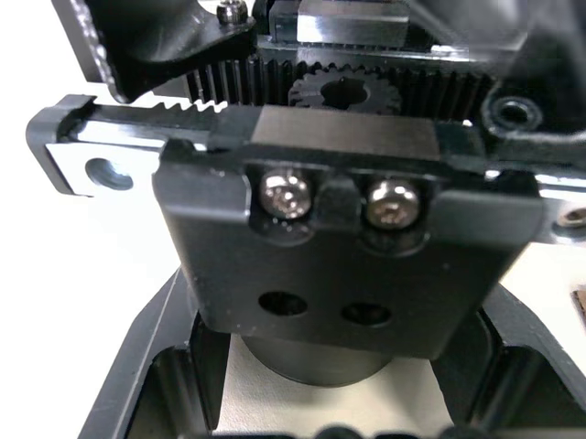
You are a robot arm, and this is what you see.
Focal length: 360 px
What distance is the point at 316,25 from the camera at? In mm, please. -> 56 millimeters.
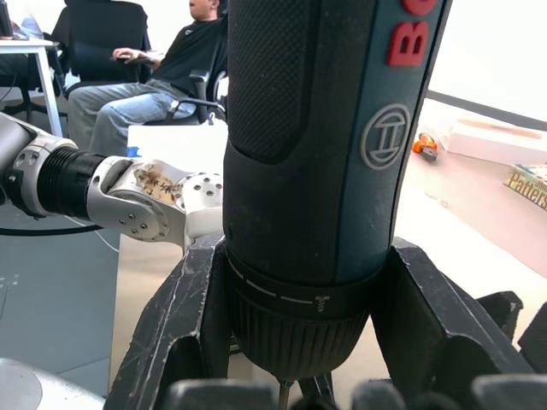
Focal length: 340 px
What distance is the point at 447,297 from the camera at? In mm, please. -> 63 millimeters.
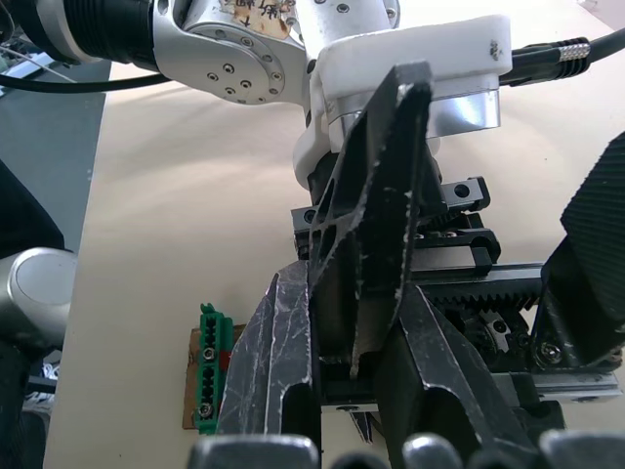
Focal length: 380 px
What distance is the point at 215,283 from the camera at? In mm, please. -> 185 millimeters.
